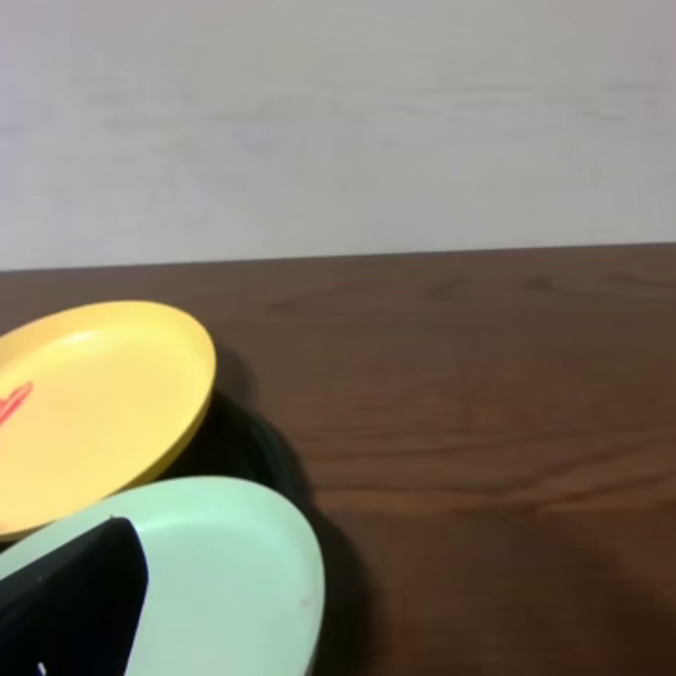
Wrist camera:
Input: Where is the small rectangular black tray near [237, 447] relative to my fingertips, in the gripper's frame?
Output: left by 11.9 cm, down by 14.9 cm, forward by 24.2 cm
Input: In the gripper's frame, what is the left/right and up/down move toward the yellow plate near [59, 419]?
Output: left by 23.0 cm, down by 13.3 cm
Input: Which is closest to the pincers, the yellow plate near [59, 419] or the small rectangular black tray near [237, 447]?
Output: the small rectangular black tray
